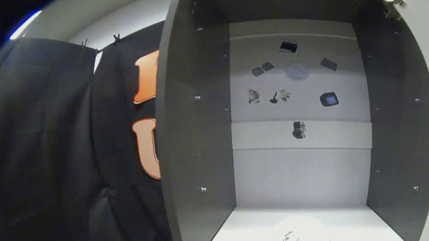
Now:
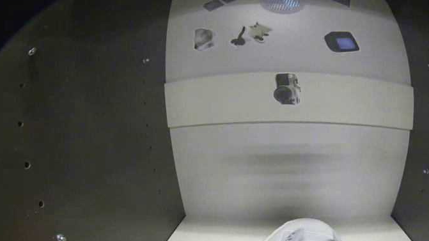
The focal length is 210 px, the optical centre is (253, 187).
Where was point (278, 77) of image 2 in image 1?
[294, 123]
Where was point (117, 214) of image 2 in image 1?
[215, 188]
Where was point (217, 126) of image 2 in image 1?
[261, 150]
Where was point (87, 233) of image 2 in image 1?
[205, 192]
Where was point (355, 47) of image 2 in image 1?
[336, 102]
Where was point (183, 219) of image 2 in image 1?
[236, 206]
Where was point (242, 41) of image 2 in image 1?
[275, 100]
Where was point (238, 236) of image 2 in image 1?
[271, 213]
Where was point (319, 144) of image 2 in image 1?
[317, 160]
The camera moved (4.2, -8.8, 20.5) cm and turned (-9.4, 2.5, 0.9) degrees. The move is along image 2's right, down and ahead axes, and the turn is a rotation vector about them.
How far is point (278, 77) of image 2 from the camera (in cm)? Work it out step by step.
Match in image 1: (294, 123)
Lens distortion: too large to triangulate
Estimated depth: about 22.4 cm
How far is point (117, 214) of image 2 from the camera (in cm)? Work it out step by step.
Match in image 1: (215, 188)
Lens distortion: too large to triangulate
Estimated depth: about 16.9 cm
